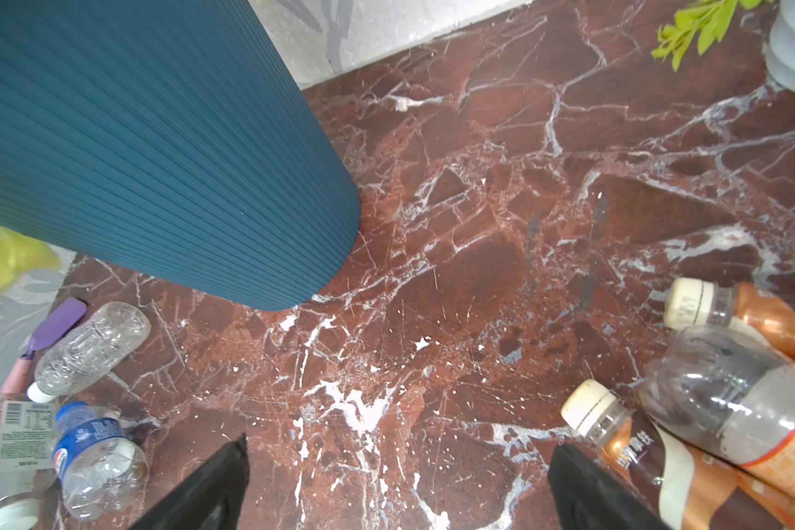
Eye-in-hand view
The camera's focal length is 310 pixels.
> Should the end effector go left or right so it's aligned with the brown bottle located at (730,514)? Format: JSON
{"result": "right"}
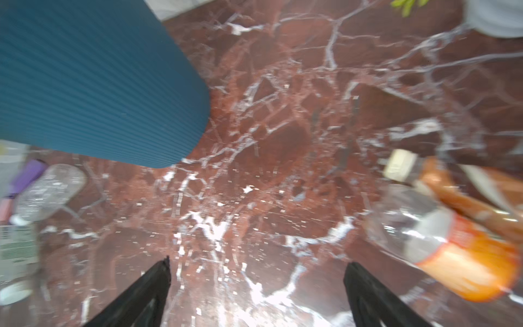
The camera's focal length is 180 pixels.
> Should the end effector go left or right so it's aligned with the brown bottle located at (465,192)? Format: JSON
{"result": "right"}
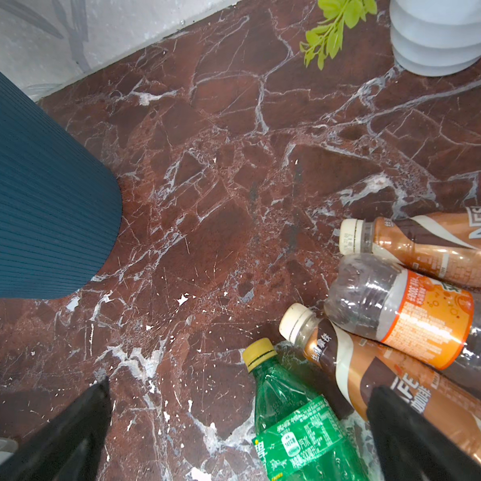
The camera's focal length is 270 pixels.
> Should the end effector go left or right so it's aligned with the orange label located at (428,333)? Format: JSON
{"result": "right"}
